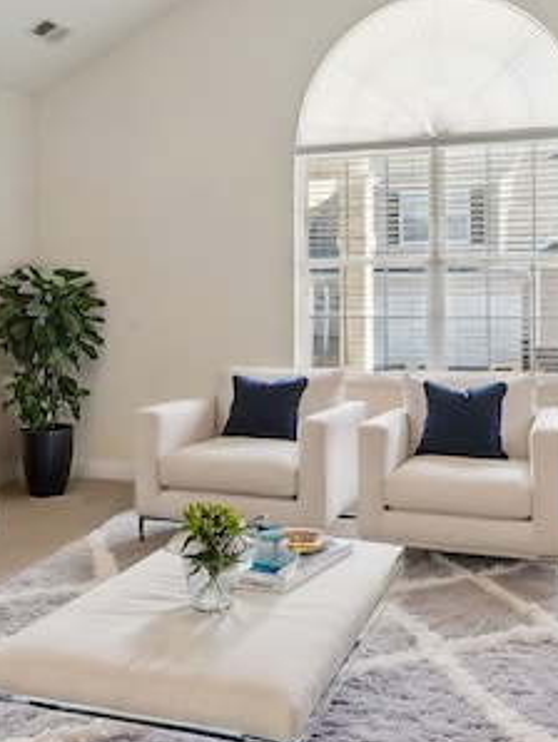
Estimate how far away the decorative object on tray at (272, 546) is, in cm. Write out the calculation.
Edge pixels: (273, 523), (272, 574)
Physical span ≈ 15.2 cm
Apparent span = √((273 - 272)² + (574 - 523)²) = 51 px
Focal length ≈ 830 px
Depth = focal length · physical span / apparent span = 830 · 15.2 / 51 = 247.4 cm
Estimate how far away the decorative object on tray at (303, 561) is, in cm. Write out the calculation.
Edge pixels: (237, 586), (344, 538)
Physical span ≈ 35.0 cm
Apparent span = √((344 - 237)² + (586 - 538)²) = 117 px
Depth = focal length · physical span / apparent span = 830 · 35.0 / 117 = 248.3 cm
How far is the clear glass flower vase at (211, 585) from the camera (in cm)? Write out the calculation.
Edge pixels: (185, 582), (237, 582)
Physical span ≈ 14.2 cm
Apparent span = 237 - 185 = 52 px
Depth = focal length · physical span / apparent span = 830 · 14.2 / 52 = 226.7 cm
